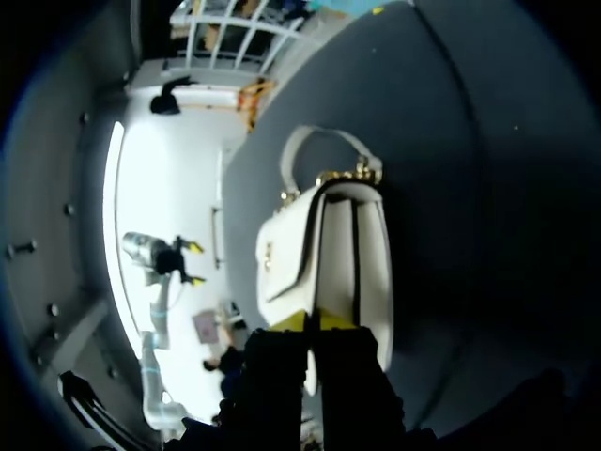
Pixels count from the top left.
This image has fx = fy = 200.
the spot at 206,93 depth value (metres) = 2.34
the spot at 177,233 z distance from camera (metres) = 2.36
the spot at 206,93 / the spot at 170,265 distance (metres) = 3.28
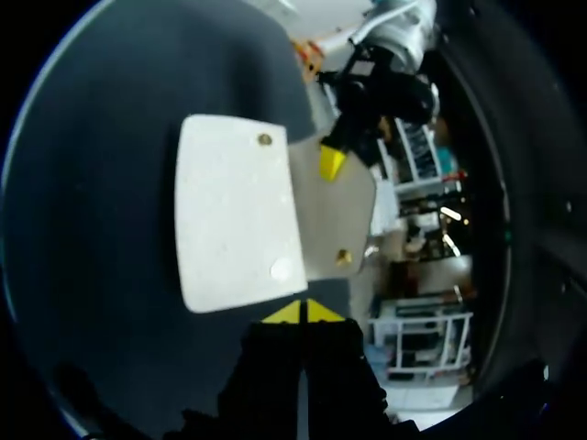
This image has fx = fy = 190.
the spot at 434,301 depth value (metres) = 2.46
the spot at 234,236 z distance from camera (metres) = 0.17
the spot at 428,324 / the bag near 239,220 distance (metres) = 3.59
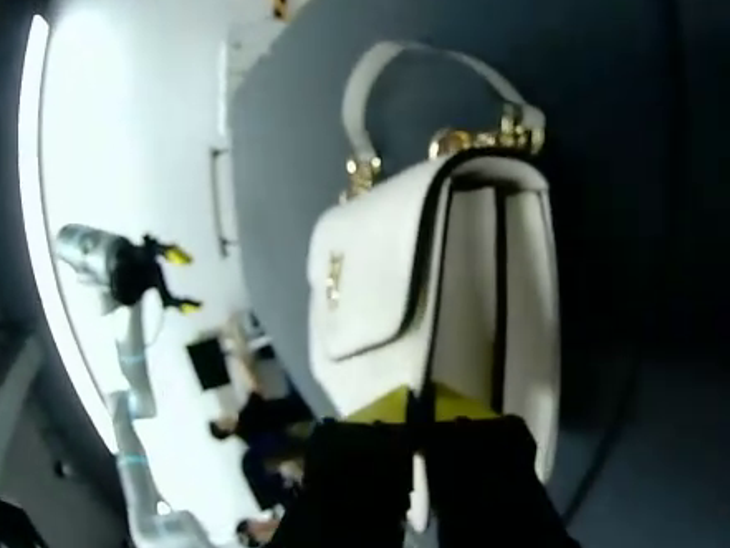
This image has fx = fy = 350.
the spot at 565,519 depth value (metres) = 0.15
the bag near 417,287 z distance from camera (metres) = 0.12
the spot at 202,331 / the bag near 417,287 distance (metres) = 3.22
